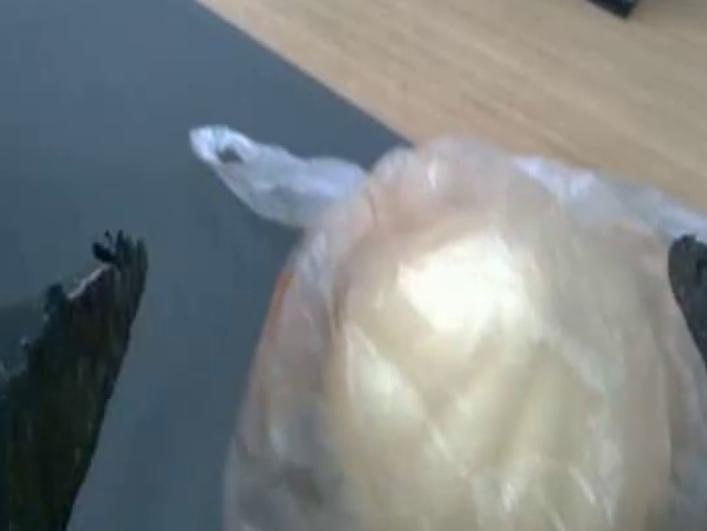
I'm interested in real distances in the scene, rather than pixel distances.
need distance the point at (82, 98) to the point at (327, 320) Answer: roughly 15.1 cm
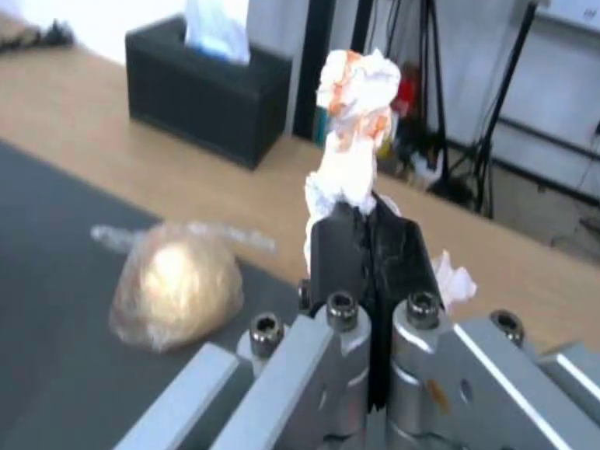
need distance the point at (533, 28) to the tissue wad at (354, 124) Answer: roughly 268.6 cm
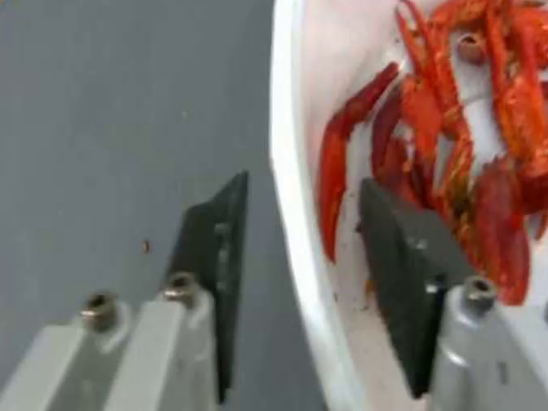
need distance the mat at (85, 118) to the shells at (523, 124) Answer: roughly 19.5 cm
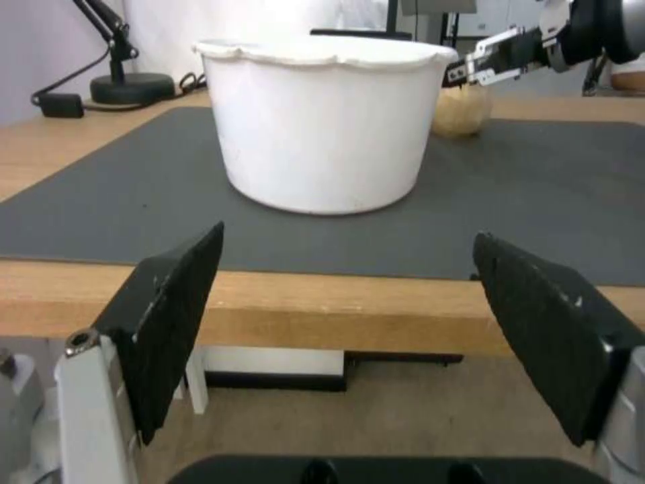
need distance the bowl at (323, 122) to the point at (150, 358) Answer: roughly 18.2 cm
